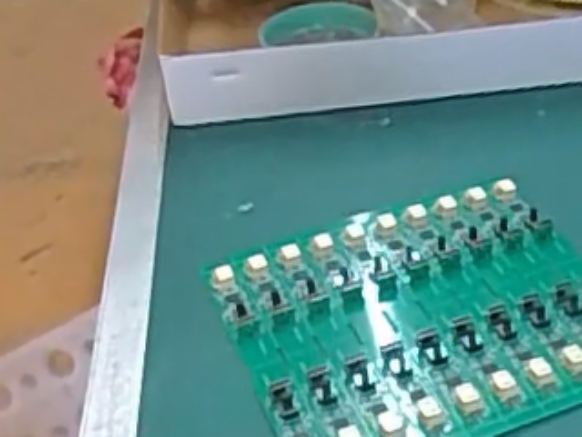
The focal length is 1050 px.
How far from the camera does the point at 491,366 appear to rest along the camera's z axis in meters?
0.366

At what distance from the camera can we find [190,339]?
40.0cm

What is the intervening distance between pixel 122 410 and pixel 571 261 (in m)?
0.180

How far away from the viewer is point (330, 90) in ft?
1.697

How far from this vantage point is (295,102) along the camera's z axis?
0.524 m

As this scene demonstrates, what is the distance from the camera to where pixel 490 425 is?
0.346m

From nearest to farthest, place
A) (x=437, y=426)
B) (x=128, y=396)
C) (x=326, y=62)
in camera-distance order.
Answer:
(x=437, y=426) → (x=128, y=396) → (x=326, y=62)

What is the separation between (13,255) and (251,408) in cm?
156.3

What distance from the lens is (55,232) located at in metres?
1.858

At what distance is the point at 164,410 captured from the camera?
375 mm

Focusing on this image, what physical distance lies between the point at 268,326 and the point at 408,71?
16.9 centimetres

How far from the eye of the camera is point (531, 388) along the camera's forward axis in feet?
1.163

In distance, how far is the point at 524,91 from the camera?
521 mm

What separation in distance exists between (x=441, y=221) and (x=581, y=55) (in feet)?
0.436

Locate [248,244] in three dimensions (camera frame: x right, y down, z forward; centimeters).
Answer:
(-1.7, 1.1, 44.3)

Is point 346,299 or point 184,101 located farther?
point 184,101

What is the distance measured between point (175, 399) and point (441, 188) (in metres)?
0.152

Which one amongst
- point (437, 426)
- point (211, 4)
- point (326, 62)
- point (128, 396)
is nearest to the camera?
point (437, 426)

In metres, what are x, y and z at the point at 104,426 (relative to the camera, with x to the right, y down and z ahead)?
(-0.063, 0.071, 0.369)

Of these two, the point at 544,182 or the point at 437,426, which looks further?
the point at 544,182

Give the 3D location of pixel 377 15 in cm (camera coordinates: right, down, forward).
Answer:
(4.7, -10.9, 56.2)

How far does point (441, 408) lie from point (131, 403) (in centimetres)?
11.1

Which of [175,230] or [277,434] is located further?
[175,230]
